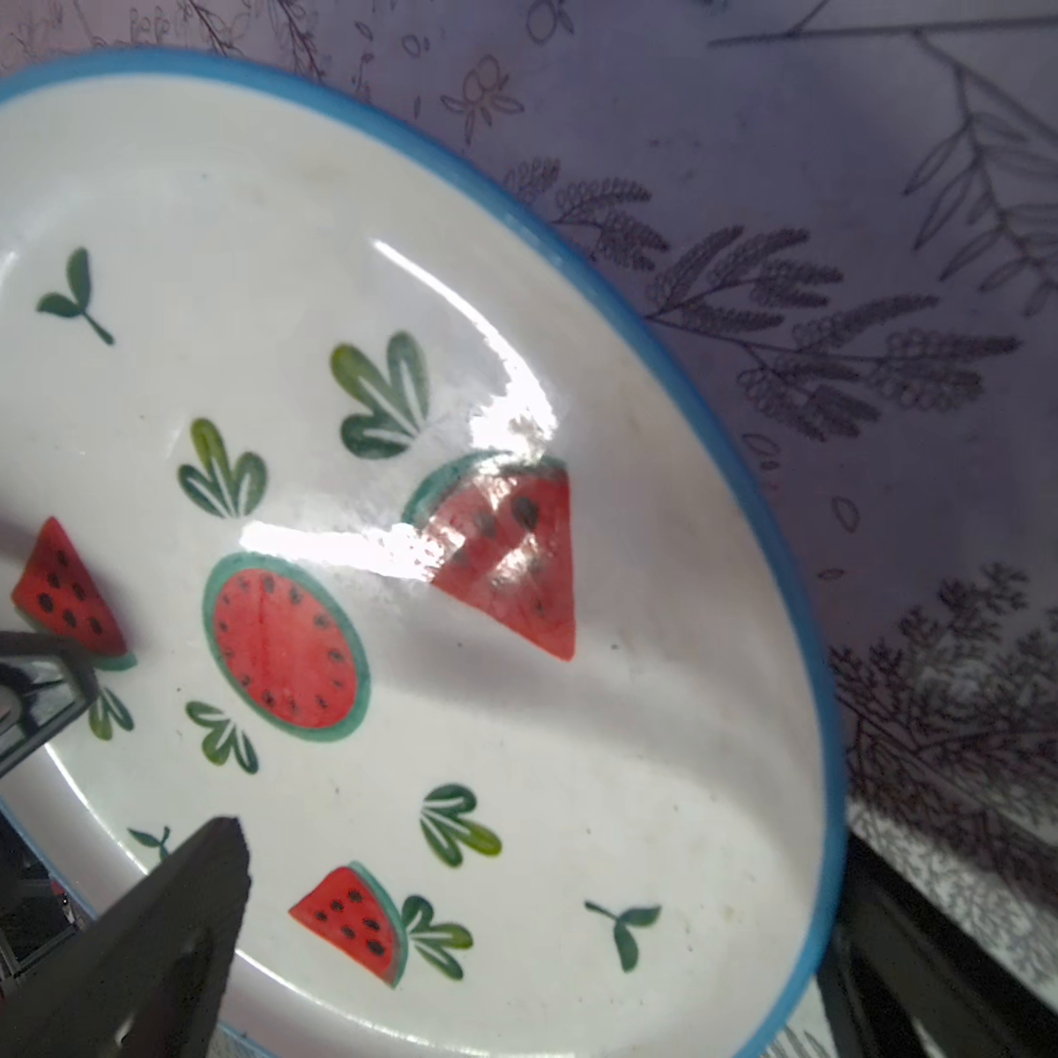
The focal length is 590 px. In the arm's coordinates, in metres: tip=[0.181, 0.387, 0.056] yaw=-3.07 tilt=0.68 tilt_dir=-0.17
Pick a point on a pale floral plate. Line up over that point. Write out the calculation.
Pale floral plate: at (263, 420)
Spot straight below the gripper: (569, 794)
Error right in the image ≈ -0.053 m
Error up in the image ≈ 0.060 m
Image right, in the arm's axes = (cos(yaw), sin(yaw)) = (cos(-3.07), sin(-3.07)) = (-0.997, -0.072)
Image up, in the arm's axes = (-sin(yaw), cos(yaw)) = (0.072, -0.997)
Move = error right × image right + error up × image up = -0.053 × (-0.997, -0.072) + 0.060 × (0.072, -0.997) = (0.057, -0.056) m
New position = tip + move = (0.181, 0.387) + (0.057, -0.056) = (0.238, 0.331) m
Distance to move = √(0.057² + (-0.056)²) = 0.080 m
Lined up already (within 0.02 m)? 0.080 ≥ 0.02, so no
